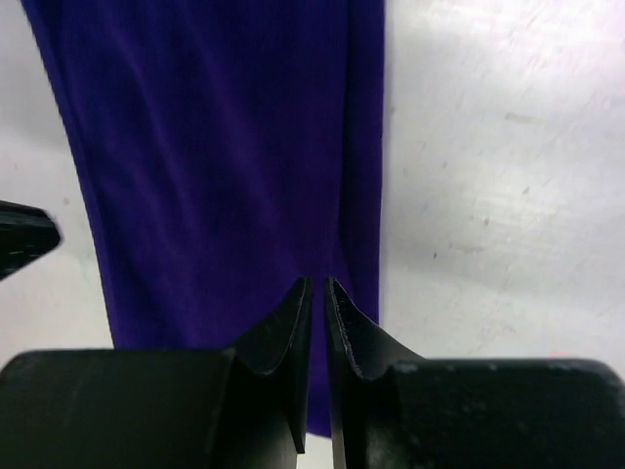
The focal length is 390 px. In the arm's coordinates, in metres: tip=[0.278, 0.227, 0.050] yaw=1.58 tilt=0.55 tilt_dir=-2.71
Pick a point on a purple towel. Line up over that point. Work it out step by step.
Purple towel: pixel (222, 121)
Spot straight below the gripper: (336, 251)
Error right in the picture ≈ -0.052 m
Error up in the picture ≈ 0.057 m
Picture right, in the arm's axes = (cos(yaw), sin(yaw)) = (cos(1.58), sin(1.58)) = (-0.009, 1.000)
Picture up, in the arm's axes = (-sin(yaw), cos(yaw)) = (-1.000, -0.009)
Move = error right × picture right + error up × picture up = -0.052 × (-0.009, 1.000) + 0.057 × (-1.000, -0.009) = (-0.057, -0.053) m
New position = tip + move = (0.278, 0.227) + (-0.057, -0.053) = (0.221, 0.174) m
Distance to move = √((-0.057)² + (-0.053)²) = 0.078 m
Lined up before moving (within 0.02 m)? 0.078 ≥ 0.02, so no
